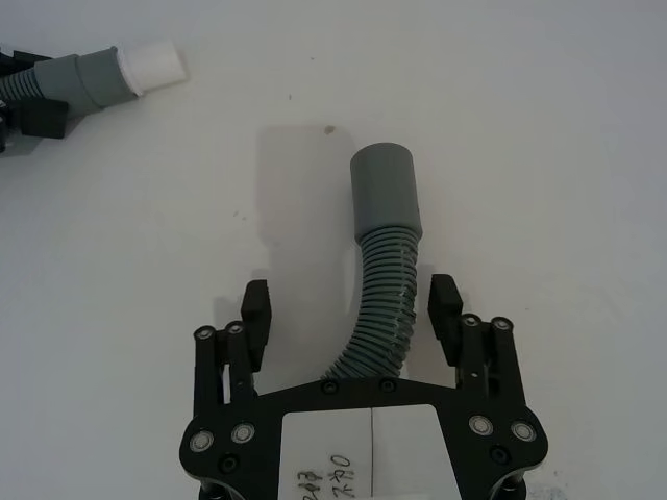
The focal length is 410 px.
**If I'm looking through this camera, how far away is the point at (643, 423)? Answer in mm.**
144 millimetres.

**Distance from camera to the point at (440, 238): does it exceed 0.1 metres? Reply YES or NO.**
YES

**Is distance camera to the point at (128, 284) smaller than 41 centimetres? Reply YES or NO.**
YES

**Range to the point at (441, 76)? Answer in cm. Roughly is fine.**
Its depth is about 19 centimetres.

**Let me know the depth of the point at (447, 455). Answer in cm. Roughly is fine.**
10 centimetres, roughly.

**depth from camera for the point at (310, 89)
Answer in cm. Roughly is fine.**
It's about 19 centimetres away.

